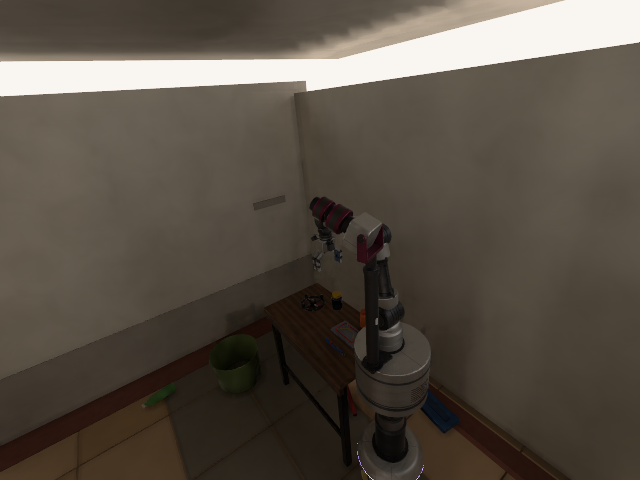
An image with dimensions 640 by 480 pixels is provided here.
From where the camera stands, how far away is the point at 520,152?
1.465 m

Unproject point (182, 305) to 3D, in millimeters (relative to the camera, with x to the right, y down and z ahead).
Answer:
(-1280, 610, 2798)

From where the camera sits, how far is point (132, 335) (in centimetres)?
260.7

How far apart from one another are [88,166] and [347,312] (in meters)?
2.080

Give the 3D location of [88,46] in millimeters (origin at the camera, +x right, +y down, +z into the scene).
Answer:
(-1295, -1083, 1682)

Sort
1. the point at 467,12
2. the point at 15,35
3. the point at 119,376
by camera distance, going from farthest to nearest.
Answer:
the point at 119,376 > the point at 467,12 > the point at 15,35

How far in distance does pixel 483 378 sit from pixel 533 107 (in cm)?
171.7

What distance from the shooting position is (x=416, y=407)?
1.329 metres

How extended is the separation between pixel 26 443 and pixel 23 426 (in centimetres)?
13.1

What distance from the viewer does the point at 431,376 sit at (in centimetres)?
250.2

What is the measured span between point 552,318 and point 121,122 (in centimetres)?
296.9

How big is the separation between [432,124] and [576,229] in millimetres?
915

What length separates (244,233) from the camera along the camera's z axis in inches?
116.33

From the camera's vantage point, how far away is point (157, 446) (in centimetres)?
217.2

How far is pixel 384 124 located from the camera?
2.081m

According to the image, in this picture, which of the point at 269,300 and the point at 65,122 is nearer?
the point at 65,122

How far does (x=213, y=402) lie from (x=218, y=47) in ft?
8.776

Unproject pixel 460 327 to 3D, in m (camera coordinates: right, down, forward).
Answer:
(0.980, 0.610, 2.097)

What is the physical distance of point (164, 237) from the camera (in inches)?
99.65

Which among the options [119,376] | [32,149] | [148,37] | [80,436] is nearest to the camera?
[148,37]

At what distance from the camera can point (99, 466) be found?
208.1cm

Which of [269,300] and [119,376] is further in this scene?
[269,300]

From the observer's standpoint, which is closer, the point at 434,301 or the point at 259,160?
the point at 434,301
